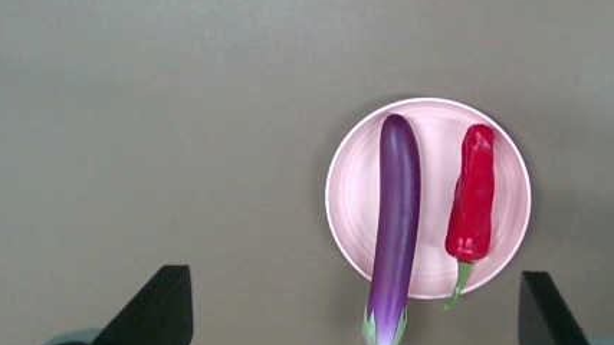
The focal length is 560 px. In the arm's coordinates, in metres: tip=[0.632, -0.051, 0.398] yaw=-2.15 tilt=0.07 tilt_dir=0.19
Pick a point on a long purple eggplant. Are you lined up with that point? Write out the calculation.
Long purple eggplant: at (401, 171)
Going straight down, the gripper lands at: (401, 146)
Gap right in the image ≈ 0.000 m
Gap up in the image ≈ -0.024 m
Image right, in the arm's axes = (cos(yaw), sin(yaw)) = (cos(-2.15), sin(-2.15)) = (-0.547, -0.837)
Image up, in the arm's axes = (-sin(yaw), cos(yaw)) = (0.837, -0.547)
Move = gap right × image right + gap up × image up = 0.000 × (-0.547, -0.837) + (-0.024) × (0.837, -0.547) = (-0.020, 0.013) m
Target = tip + move = (0.632, -0.051) + (-0.020, 0.013) = (0.612, -0.038) m
Length of the move = √((-0.020)² + 0.013²) = 0.024 m
Lined up (within 0.02 m)? 0.024 ≥ 0.02, so no
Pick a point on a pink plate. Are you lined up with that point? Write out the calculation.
Pink plate: at (439, 121)
Going straight down, the gripper lands at: (401, 146)
Gap right in the image ≈ 0.037 m
Gap up in the image ≈ 0.019 m
Image right, in the arm's axes = (cos(yaw), sin(yaw)) = (cos(-2.15), sin(-2.15)) = (-0.547, -0.837)
Image up, in the arm's axes = (-sin(yaw), cos(yaw)) = (0.837, -0.547)
Move = gap right × image right + gap up × image up = 0.037 × (-0.547, -0.837) + 0.019 × (0.837, -0.547) = (-0.004, -0.041) m
Target = tip + move = (0.632, -0.051) + (-0.004, -0.041) = (0.628, -0.092) m
Length of the move = √((-0.004)² + (-0.041)²) = 0.041 m
Lined up (within 0.02 m)? 0.041 ≥ 0.02, so no
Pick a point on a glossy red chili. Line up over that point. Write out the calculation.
Glossy red chili: at (468, 237)
Going straight down, the gripper lands at: (401, 146)
Gap right in the image ≈ 0.061 m
Gap up in the image ≈ -0.087 m
Image right, in the arm's axes = (cos(yaw), sin(yaw)) = (cos(-2.15), sin(-2.15)) = (-0.547, -0.837)
Image up, in the arm's axes = (-sin(yaw), cos(yaw)) = (0.837, -0.547)
Move = gap right × image right + gap up × image up = 0.061 × (-0.547, -0.837) + (-0.087) × (0.837, -0.547) = (-0.106, -0.003) m
Target = tip + move = (0.632, -0.051) + (-0.106, -0.003) = (0.526, -0.054) m
Length of the move = √((-0.106)² + (-0.003)²) = 0.106 m
Already lined up (within 0.02 m)? 0.106 ≥ 0.02, so no
